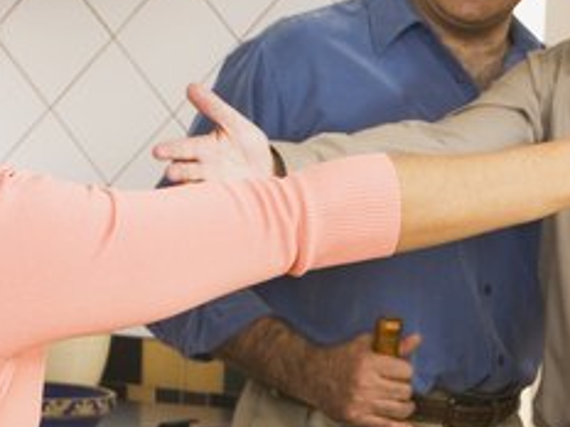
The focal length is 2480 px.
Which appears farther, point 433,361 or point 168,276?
point 433,361

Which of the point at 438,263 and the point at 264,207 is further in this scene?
the point at 438,263

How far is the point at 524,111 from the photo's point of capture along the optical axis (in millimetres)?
3102

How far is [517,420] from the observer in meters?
3.31

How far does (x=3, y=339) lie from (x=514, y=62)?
1.59 m

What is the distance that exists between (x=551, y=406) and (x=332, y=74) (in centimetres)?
53

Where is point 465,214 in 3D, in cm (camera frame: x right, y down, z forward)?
(16, 0, 218)

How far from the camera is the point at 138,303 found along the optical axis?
1.93 m

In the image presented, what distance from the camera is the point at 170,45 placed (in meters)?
4.37

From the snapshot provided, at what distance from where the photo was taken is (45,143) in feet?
14.7

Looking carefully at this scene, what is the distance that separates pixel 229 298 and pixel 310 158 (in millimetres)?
475

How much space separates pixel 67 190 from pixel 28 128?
2626 mm

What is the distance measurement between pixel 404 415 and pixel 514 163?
2.97ft

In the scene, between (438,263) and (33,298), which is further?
(438,263)

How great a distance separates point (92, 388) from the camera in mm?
4098

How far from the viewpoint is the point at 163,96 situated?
4378 millimetres

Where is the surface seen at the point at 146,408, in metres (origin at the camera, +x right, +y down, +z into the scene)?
(-0.24, 0.34, 4.28)

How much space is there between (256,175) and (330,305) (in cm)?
69

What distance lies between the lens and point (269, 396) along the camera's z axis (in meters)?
3.24

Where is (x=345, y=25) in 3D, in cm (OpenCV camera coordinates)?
(8, -25, 330)

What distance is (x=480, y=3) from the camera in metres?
3.24
